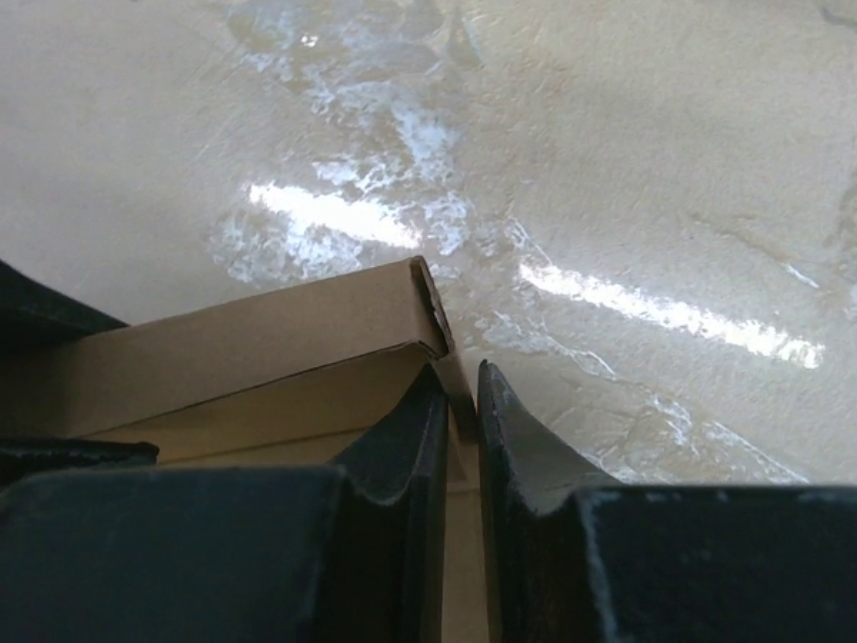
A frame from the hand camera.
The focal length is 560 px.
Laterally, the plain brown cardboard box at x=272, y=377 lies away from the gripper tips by 3.6 centimeters to the left.
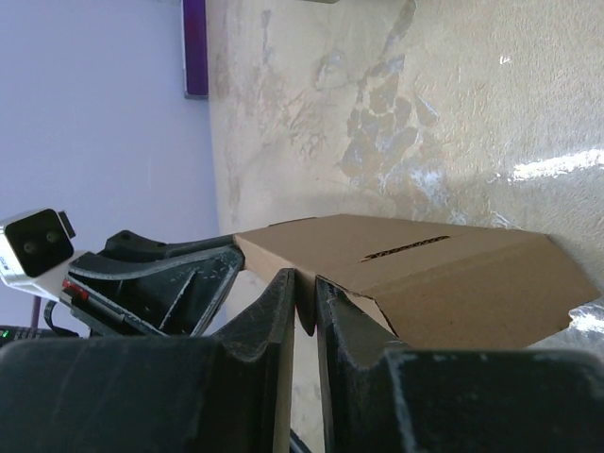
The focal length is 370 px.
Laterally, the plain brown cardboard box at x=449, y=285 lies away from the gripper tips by 4.4 centimeters to the right.
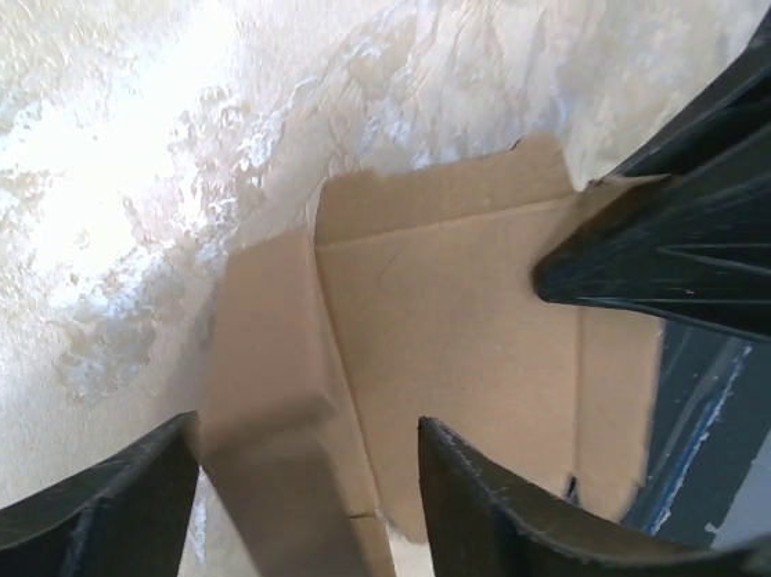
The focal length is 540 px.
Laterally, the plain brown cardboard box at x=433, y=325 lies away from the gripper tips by 4.0 centimeters to the right.
